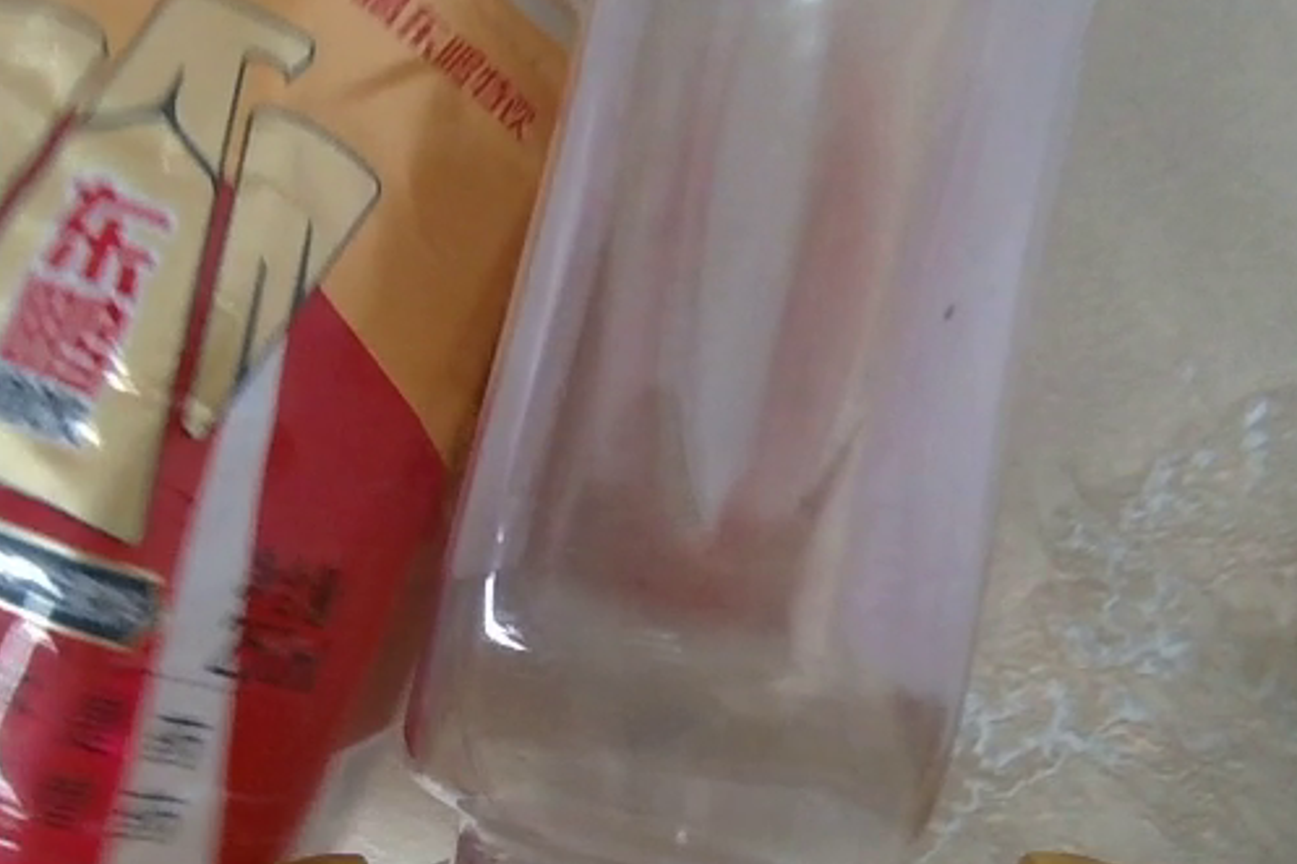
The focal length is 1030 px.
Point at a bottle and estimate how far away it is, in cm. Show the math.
Position in the image: (682, 719)
Edge pixels: (467, 480), (979, 578)
Size in the image = sqrt((979 - 467)**2 + (578 - 480)**2) = 521 px
True size ~ 4.7 cm
Distance from the camera = focal length * true size / size in the image = 1030 * 4.7 / 521 = 9.3 cm
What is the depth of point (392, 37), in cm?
8.2
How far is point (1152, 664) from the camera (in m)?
0.139
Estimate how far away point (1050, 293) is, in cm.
14.1
